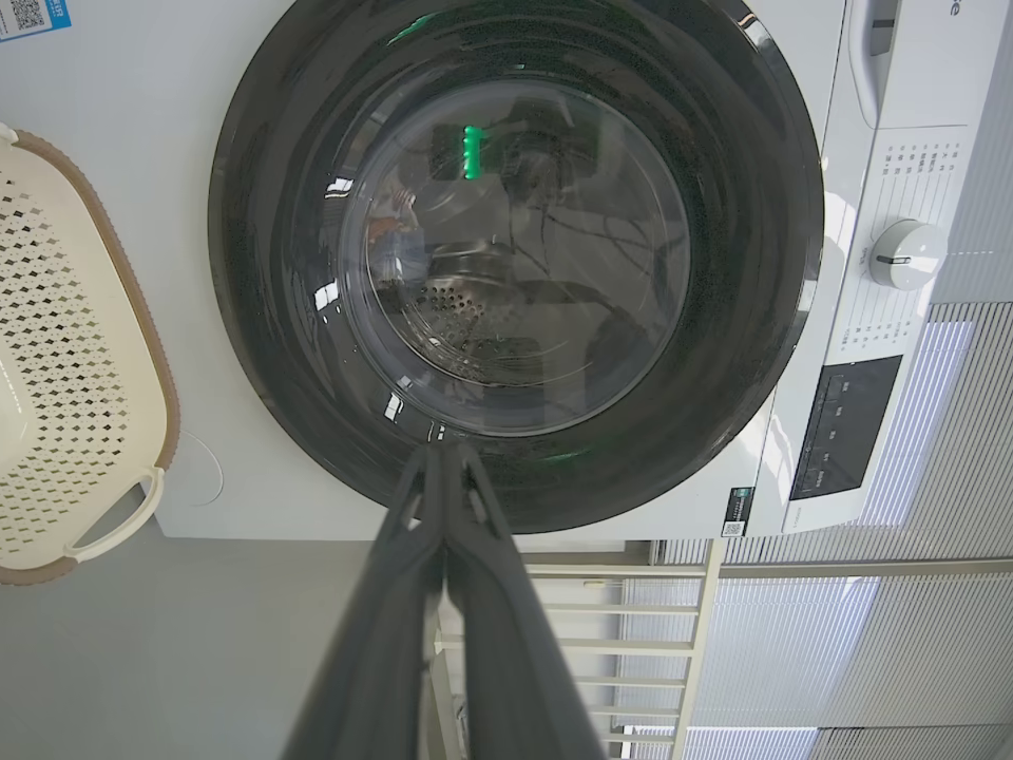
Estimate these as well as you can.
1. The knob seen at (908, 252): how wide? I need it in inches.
1.9
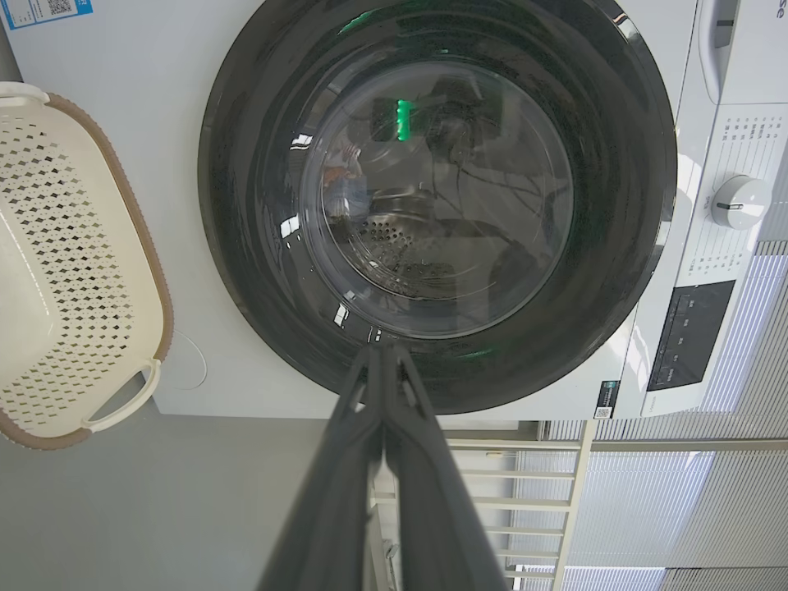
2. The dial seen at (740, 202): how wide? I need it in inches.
1.9
